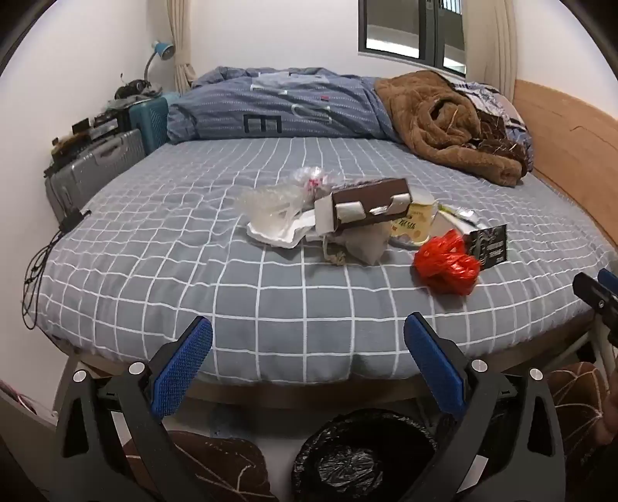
Checking the spot at (x=488, y=345) against the spot at (x=198, y=217), the farther from the camera turns out to be the spot at (x=198, y=217).
The depth at the spot at (x=270, y=302) is 0.196 meters.
The photo places the spot at (x=172, y=133) at a depth of 0.837 meters.
The distance between the lens and the spot at (x=151, y=368) is 0.066 meters.
